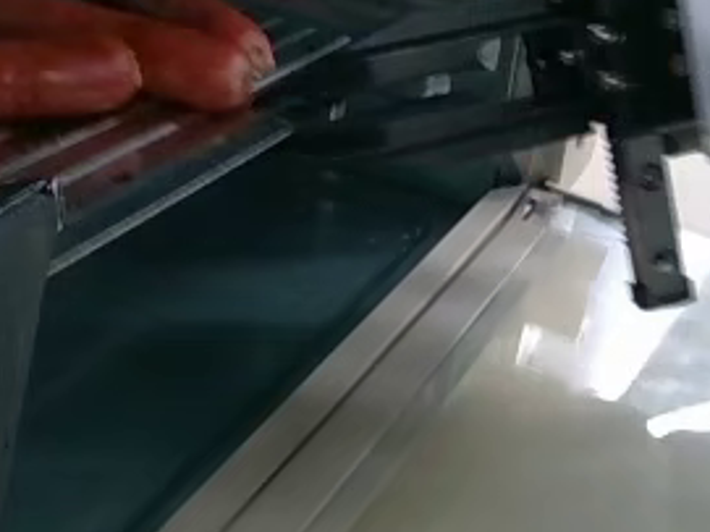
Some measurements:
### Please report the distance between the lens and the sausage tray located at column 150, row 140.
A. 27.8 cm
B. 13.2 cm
A

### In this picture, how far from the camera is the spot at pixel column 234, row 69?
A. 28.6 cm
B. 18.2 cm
A

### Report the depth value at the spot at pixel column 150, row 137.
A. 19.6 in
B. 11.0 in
B

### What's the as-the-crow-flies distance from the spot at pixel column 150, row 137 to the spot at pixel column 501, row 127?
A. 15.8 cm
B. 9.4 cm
B

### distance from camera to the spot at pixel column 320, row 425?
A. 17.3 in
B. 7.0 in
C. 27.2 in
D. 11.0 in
D

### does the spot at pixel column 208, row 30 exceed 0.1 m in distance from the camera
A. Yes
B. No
A

